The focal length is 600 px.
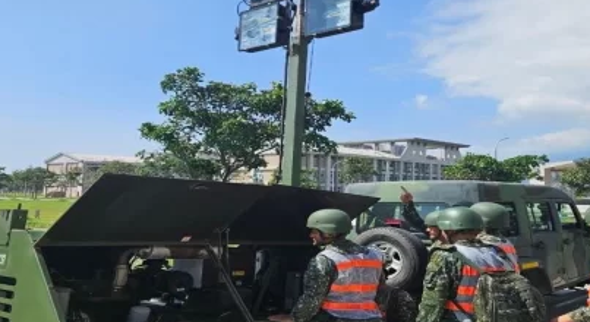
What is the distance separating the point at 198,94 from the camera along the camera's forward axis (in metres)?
26.9

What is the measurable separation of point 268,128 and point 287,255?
21700 millimetres

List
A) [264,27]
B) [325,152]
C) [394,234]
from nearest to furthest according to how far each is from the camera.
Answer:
[394,234] → [264,27] → [325,152]

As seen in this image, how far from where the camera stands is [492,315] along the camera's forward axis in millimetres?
3757

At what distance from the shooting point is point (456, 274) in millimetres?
4019

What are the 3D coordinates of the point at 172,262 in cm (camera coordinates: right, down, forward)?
(-104, 86, 511)

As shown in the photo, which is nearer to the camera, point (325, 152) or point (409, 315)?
point (409, 315)

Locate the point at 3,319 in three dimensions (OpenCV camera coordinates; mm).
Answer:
(-1692, 924, 3542)

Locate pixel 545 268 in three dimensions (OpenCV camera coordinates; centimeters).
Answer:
(309, 133, 728)

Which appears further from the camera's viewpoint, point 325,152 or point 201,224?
point 325,152

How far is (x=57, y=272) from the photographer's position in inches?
174

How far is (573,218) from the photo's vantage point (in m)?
8.52

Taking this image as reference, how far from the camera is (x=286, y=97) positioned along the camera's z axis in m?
9.60

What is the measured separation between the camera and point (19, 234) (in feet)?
11.6

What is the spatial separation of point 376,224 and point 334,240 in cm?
331

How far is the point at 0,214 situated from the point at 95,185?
2.86 ft

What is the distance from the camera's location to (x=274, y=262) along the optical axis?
5.40m

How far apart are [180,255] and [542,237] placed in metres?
4.96

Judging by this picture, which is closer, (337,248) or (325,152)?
(337,248)

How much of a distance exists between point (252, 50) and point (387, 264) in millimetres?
5649

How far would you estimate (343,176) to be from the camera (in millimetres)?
70389

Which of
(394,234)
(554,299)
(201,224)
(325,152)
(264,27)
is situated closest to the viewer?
(201,224)

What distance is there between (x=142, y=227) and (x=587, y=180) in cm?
5007
